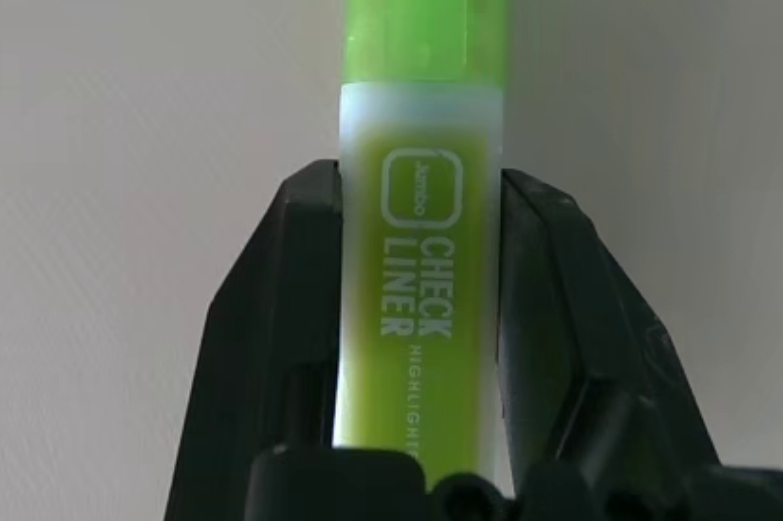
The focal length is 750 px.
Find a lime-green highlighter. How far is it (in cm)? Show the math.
Pixel: (423, 95)
Edge pixels: (342, 177), (499, 182)
Size in pixels = √((499 - 342)² + (182 - 177)²) = 157 px
Physical size ≈ 2.2 cm
Depth = focal length · physical size / size in pixels = 750 · 2.2 / 157 = 10.5 cm
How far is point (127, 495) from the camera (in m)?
0.130
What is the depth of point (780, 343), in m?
0.119
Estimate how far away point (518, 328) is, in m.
0.097
